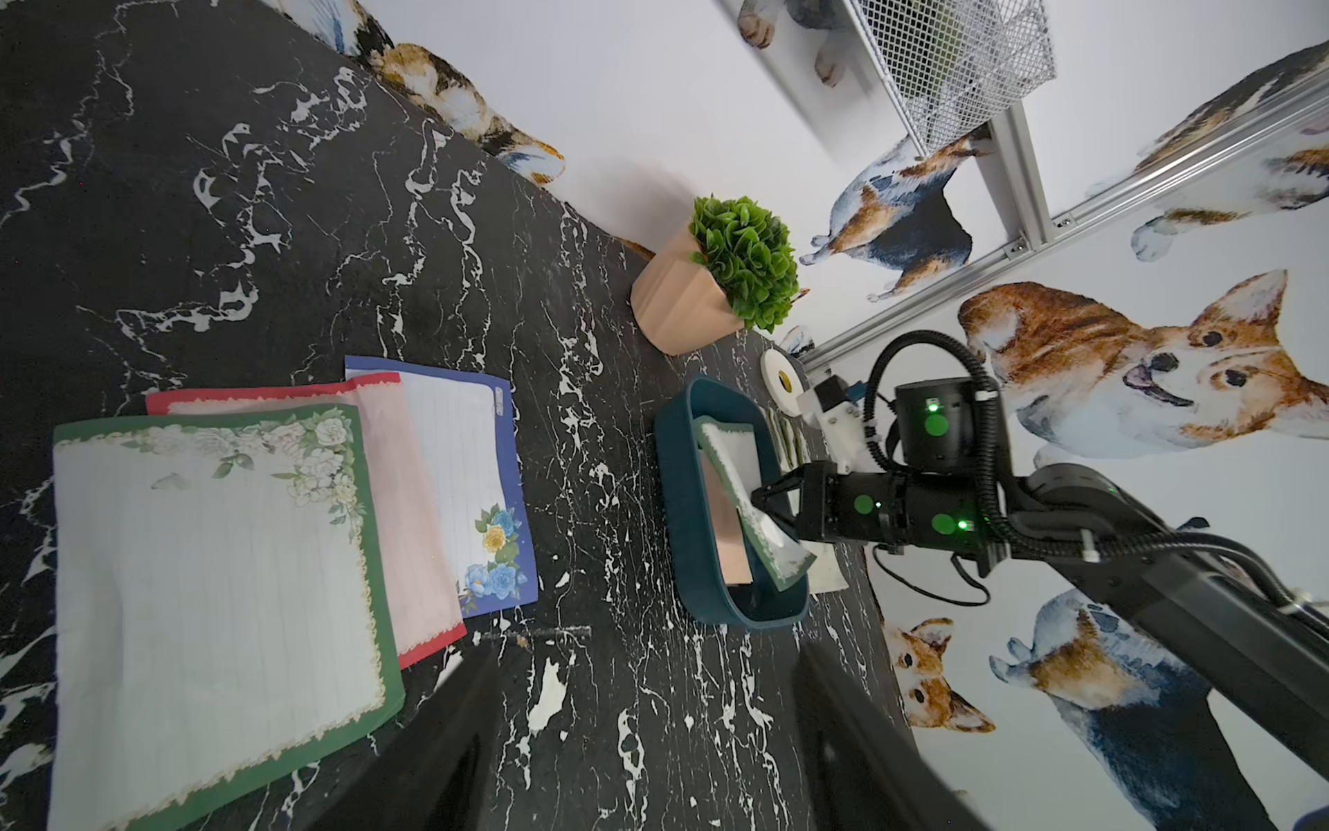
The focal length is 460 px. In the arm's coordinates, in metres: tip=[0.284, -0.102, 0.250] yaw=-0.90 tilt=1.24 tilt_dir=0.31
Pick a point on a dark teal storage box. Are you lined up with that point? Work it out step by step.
Dark teal storage box: pixel (717, 598)
Spot straight below the gripper: (319, 721)
Offset right in the image: about 0.263 m
Offset up in the image: about 0.091 m
Image right, in the arm's axes = (cos(yaw), sin(yaw)) = (cos(-0.90), sin(-0.90)) = (0.622, -0.783)
Image up, in the arm's axes = (-sin(yaw), cos(yaw)) = (0.783, 0.622)
Move = offset right * image right + offset up * image up = 0.263 * (0.622, -0.783) + 0.091 * (0.783, 0.622) = (0.235, -0.149) m
Goal = tip + move = (0.284, -0.102) + (0.235, -0.149) = (0.519, -0.251) m
Distance to move = sqrt(0.235^2 + (-0.149)^2) = 0.278 m
Lined up (within 0.02 m)? 0.278 >= 0.02, so no
